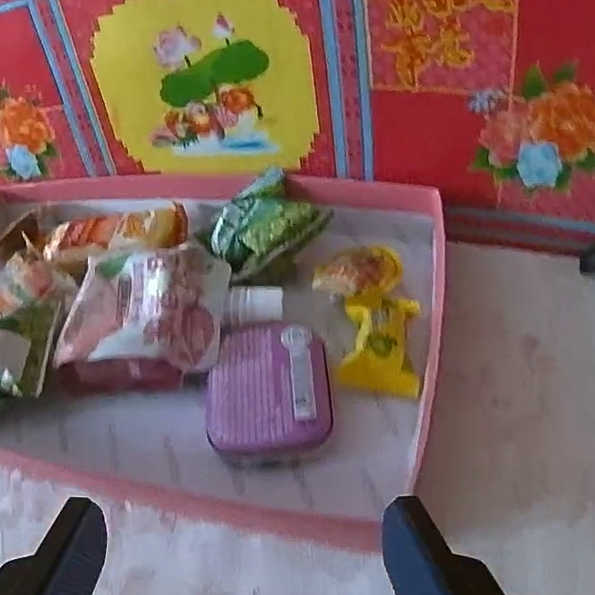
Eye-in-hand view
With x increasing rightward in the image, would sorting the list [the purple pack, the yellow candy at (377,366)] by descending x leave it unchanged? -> no
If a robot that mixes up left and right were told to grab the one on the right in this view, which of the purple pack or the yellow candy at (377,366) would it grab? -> the purple pack
